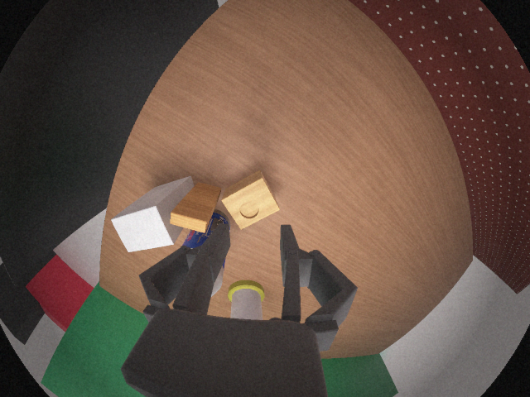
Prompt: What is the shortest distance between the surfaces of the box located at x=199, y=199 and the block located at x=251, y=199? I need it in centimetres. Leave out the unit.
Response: 0.7

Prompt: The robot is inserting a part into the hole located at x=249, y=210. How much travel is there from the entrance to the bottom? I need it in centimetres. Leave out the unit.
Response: 0.7

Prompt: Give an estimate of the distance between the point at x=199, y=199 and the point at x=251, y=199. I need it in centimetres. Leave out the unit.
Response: 7.5

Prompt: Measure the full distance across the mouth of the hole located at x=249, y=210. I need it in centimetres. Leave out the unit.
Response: 2.9

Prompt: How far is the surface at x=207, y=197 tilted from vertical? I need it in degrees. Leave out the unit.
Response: 0

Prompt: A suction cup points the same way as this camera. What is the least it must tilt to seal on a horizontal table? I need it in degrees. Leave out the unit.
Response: 21

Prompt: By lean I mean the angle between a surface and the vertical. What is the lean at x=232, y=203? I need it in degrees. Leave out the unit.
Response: 90

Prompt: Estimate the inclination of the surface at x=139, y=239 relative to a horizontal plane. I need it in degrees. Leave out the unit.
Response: 0

